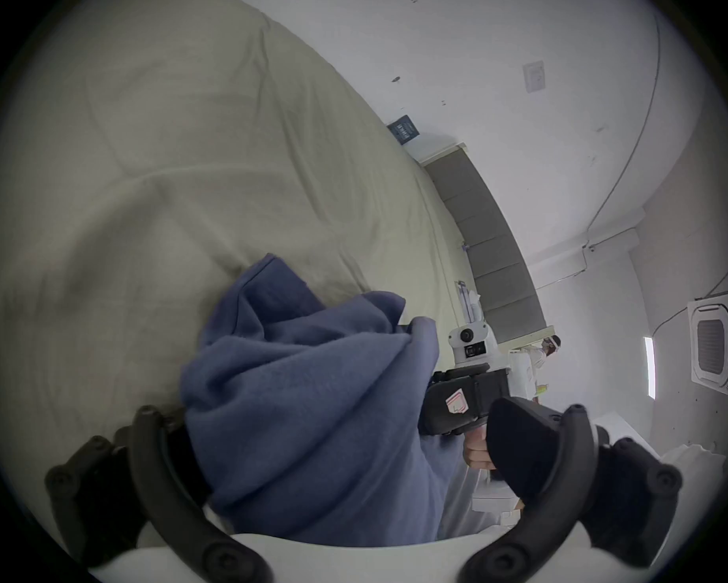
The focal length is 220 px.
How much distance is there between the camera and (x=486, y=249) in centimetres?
101.5

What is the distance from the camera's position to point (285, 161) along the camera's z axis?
0.16 m

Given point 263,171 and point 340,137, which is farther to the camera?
point 340,137

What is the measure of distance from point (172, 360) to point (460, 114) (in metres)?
1.49

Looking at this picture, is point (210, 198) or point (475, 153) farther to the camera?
point (475, 153)

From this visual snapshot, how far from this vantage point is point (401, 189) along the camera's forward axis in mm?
507

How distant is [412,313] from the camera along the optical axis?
0.29m

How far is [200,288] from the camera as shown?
0.08 m

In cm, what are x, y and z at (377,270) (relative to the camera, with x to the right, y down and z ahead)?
(1.4, -2.3, 24.1)

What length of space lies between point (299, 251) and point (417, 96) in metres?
1.21

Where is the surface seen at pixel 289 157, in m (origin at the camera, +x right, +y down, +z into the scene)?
(-0.064, -0.116, 0.165)

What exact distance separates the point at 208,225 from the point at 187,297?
39 millimetres

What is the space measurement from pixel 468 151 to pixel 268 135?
1554 millimetres

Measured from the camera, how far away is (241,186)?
11.5 centimetres

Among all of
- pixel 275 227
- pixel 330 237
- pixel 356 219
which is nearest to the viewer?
pixel 275 227

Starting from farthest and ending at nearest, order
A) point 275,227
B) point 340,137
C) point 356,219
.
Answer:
1. point 340,137
2. point 356,219
3. point 275,227

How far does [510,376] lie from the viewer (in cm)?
14.8

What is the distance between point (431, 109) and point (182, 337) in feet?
4.48

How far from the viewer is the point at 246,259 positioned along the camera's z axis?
10.8 cm

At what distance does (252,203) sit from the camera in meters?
0.12

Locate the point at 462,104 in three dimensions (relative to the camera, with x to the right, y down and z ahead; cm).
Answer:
(53.4, -102.7, 86.9)

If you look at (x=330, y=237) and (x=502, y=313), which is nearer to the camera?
(x=330, y=237)

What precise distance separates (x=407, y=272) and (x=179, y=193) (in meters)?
0.30
